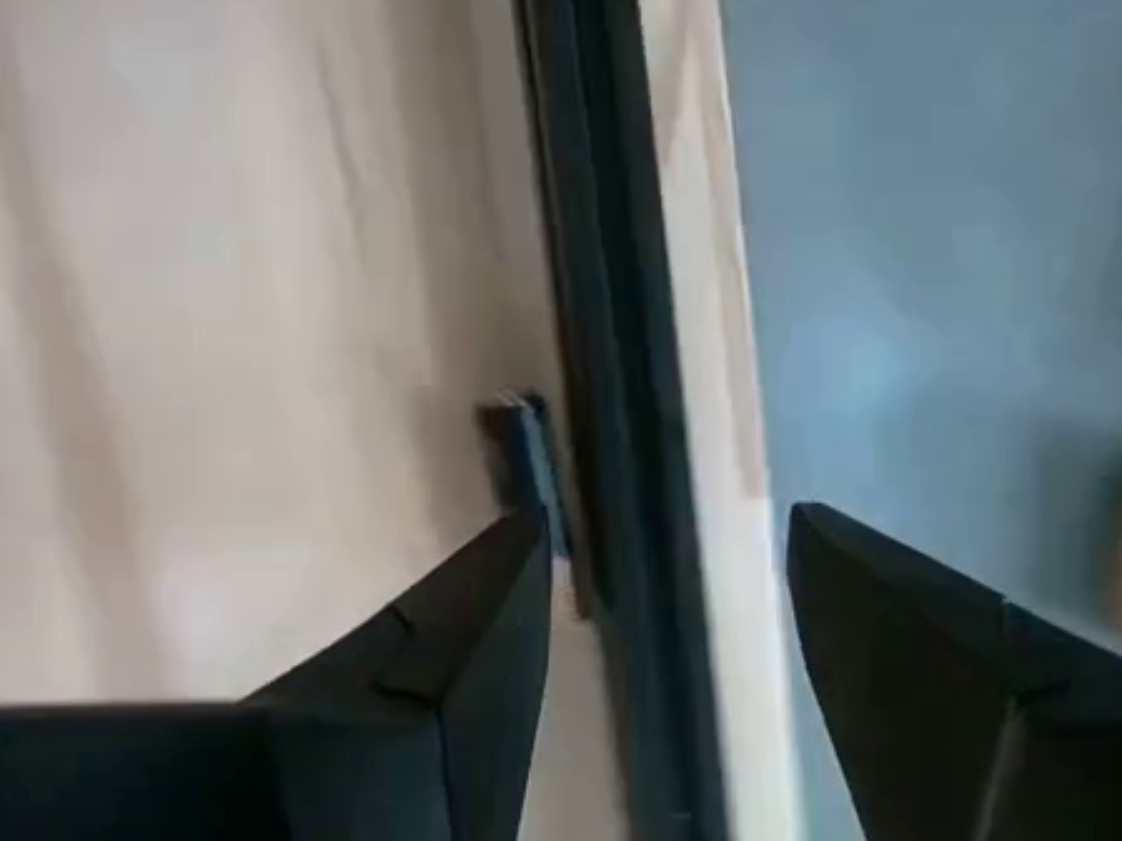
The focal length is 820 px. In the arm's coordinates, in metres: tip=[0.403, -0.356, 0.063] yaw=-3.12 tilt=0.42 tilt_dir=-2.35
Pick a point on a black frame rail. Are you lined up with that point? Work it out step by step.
Black frame rail: at (587, 324)
Going straight down, the gripper lands at: (567, 466)
Error right in the image ≈ 0.003 m
Error up in the image ≈ 0.029 m
Image right, in the arm's axes = (cos(yaw), sin(yaw)) = (cos(-3.12), sin(-3.12)) = (-1.000, -0.022)
Image up, in the arm's axes = (-sin(yaw), cos(yaw)) = (0.022, -1.000)
Move = error right × image right + error up × image up = 0.003 × (-1.000, -0.022) + 0.029 × (0.022, -1.000) = (-0.002, -0.029) m
Goal = tip + move = (0.403, -0.356) + (-0.002, -0.029) = (0.401, -0.385) m
Distance to move = √((-0.002)² + (-0.029)²) = 0.029 m
Lined up (within 0.02 m)? 0.029 ≥ 0.02, so no
